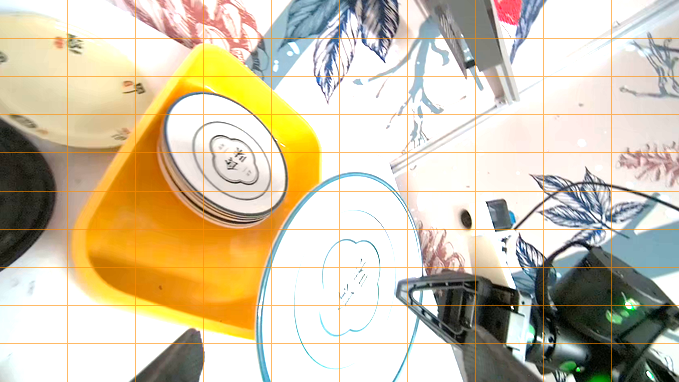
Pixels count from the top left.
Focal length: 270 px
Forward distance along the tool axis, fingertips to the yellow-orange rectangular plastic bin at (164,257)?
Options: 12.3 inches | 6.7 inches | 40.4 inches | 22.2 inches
6.7 inches
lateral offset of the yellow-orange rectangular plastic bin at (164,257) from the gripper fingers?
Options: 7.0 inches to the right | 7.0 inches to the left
7.0 inches to the left
